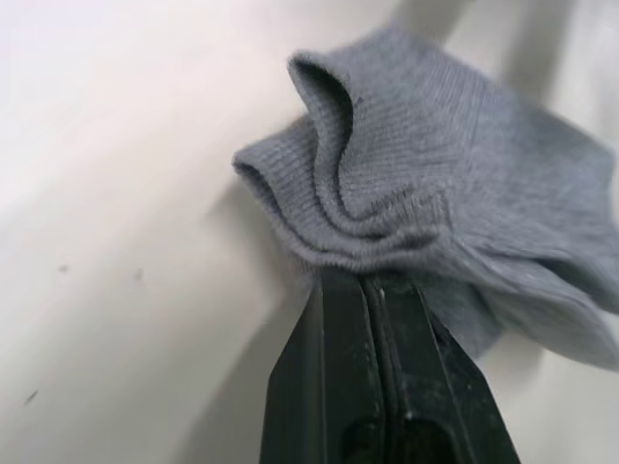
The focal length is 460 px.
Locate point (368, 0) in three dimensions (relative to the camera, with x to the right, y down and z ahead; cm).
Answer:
(2.7, -10.6, 20.7)

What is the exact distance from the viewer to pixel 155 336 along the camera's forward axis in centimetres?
11.3

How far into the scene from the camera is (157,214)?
0.13 m

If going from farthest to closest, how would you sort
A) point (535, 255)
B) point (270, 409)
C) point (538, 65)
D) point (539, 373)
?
point (538, 65) → point (539, 373) → point (535, 255) → point (270, 409)

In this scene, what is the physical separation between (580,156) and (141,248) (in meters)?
0.13

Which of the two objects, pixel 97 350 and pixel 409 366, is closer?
pixel 409 366

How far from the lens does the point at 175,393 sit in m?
0.11

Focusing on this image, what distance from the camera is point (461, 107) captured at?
0.12m

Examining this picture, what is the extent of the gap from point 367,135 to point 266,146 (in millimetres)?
22

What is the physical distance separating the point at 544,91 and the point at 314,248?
16.0 centimetres

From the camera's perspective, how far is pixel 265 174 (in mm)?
95

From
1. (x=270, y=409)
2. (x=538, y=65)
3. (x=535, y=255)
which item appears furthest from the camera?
(x=538, y=65)

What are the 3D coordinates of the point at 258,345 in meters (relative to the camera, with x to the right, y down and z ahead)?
(-0.013, 0.028, 0.113)

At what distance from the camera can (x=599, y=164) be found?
0.14 meters

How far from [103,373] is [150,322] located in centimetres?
1.6

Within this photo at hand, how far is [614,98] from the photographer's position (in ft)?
0.68

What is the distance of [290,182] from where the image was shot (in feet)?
0.31

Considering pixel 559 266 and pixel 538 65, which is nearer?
pixel 559 266

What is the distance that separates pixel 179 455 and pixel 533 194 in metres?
0.10

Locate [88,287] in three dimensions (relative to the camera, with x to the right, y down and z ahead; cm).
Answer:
(-5.7, 1.4, 11.7)

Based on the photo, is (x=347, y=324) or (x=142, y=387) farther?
(x=142, y=387)

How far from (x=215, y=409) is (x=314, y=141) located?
6.5cm

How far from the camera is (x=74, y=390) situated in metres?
0.10
